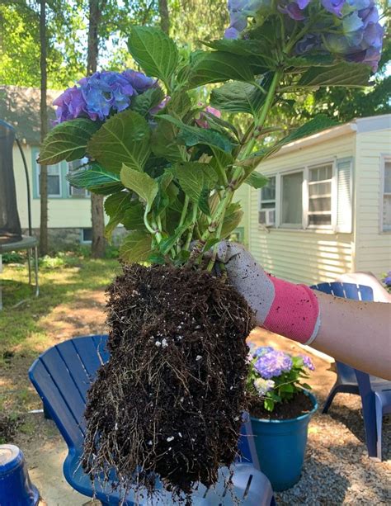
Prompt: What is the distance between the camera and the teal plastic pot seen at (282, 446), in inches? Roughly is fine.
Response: 55 in

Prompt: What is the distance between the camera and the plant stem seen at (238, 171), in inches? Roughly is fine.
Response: 31 in

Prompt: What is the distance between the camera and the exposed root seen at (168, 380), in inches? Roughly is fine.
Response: 28 in

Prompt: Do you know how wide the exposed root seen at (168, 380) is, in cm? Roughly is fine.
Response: 18 cm

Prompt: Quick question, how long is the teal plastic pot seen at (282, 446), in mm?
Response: 241 mm

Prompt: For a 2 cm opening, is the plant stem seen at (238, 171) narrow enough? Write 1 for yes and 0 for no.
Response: 1

